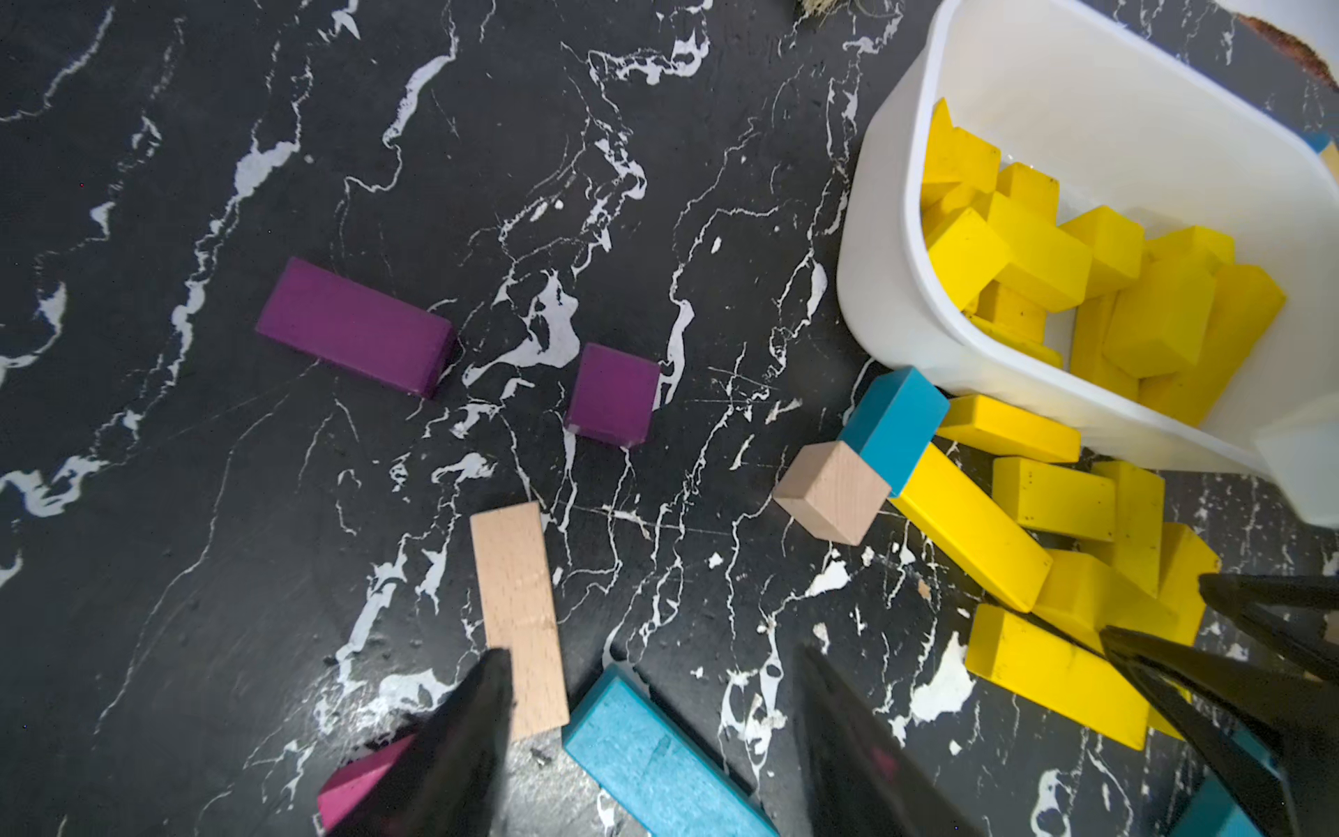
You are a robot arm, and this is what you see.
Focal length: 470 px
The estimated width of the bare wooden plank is 2.5 cm.
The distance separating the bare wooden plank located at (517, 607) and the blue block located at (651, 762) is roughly 7.2 cm.
